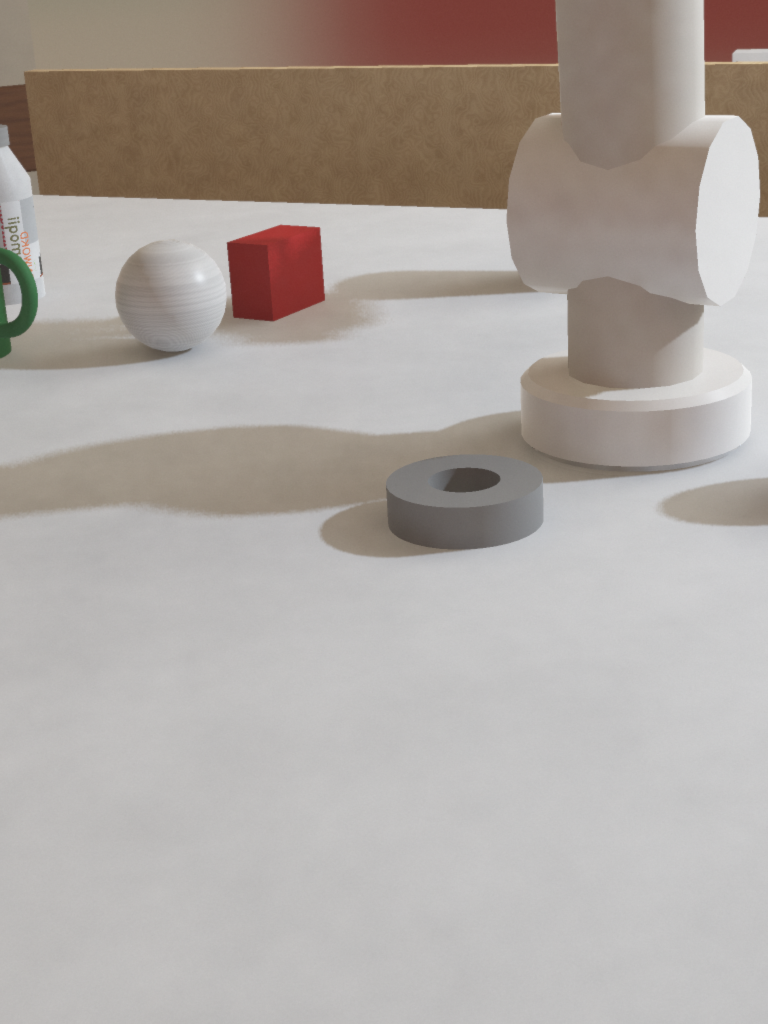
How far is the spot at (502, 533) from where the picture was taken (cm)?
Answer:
67.5
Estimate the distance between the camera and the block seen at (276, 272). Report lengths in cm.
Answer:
106.5
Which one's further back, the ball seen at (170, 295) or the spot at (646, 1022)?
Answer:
ball seen at (170, 295)
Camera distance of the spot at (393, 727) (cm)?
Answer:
53.2
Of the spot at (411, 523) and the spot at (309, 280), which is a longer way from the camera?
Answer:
spot at (309, 280)
